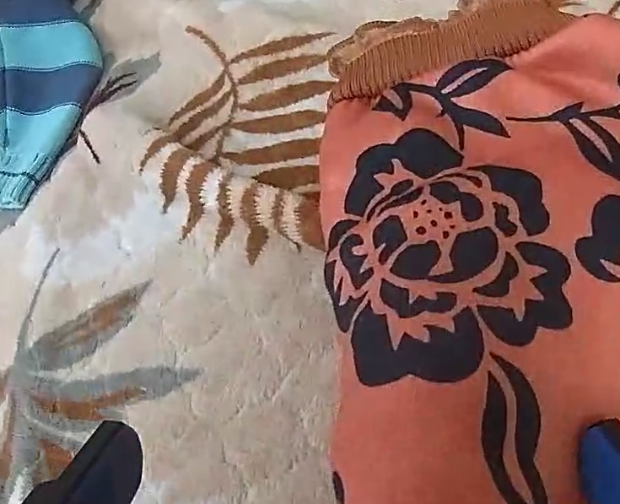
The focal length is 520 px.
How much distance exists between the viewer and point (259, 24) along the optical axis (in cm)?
26.1

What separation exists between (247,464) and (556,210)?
125mm

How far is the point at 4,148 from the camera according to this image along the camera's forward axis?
31.7 centimetres

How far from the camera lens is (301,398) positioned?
0.169m

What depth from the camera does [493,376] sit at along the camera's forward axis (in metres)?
0.100

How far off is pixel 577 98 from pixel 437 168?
0.049 m

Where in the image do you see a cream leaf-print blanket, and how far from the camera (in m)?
(191, 304), 0.202 m

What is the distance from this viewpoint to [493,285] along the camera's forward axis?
0.356 feet

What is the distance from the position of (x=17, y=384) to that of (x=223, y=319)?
120 mm

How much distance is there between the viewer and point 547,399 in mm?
96

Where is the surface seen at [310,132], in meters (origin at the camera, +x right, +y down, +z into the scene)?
(0.000, -0.052, 0.222)

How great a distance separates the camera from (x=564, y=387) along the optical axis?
9.6cm

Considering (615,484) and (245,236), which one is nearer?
(615,484)

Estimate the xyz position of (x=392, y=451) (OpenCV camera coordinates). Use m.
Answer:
(0.017, 0.041, 0.101)

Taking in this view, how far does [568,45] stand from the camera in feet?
0.436

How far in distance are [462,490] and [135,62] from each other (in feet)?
1.019

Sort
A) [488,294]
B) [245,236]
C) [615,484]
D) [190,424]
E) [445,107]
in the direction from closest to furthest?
[615,484], [488,294], [445,107], [190,424], [245,236]

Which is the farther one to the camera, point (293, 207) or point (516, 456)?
point (293, 207)
